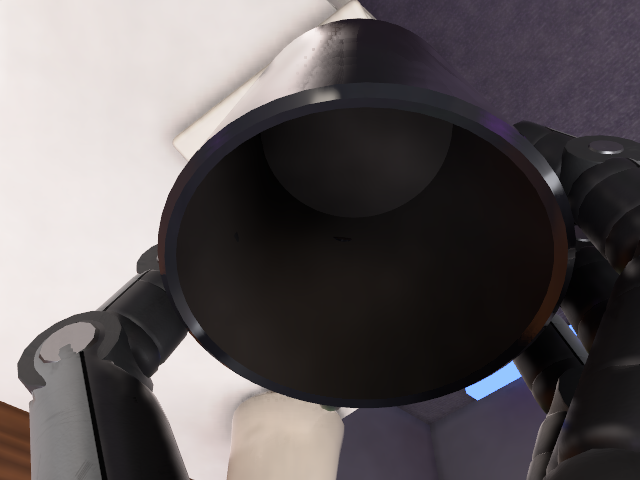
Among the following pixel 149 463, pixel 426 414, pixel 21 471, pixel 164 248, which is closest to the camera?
pixel 149 463

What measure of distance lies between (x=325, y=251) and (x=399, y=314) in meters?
0.044

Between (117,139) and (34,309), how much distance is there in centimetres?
26.2

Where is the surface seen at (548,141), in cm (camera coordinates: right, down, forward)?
(5.6, -2.4, 10.1)

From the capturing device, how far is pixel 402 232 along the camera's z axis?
0.564 ft

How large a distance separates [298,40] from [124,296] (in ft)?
0.319

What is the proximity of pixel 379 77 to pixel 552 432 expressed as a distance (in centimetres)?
8.2

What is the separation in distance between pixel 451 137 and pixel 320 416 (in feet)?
1.456

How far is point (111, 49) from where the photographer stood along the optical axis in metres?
0.312

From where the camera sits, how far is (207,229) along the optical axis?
0.112 metres

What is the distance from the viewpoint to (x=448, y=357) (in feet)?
0.380

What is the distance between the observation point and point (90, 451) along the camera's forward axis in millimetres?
67

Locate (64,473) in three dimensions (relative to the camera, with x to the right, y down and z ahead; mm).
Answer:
(-40, 37, 65)

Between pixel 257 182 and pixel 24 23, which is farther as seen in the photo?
pixel 24 23

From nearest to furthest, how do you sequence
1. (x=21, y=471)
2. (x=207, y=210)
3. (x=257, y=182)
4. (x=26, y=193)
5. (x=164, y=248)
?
(x=164, y=248)
(x=207, y=210)
(x=257, y=182)
(x=26, y=193)
(x=21, y=471)

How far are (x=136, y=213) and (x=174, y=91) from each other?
0.129 m

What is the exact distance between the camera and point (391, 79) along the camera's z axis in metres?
0.070

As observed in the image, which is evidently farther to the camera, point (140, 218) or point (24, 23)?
point (140, 218)

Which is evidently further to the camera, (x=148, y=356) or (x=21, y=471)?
(x=21, y=471)

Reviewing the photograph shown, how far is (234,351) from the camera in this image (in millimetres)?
111

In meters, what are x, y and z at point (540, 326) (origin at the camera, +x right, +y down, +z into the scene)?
(0.050, 0.020, 0.095)

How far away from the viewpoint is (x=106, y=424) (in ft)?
0.234

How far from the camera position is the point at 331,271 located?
6.31 inches
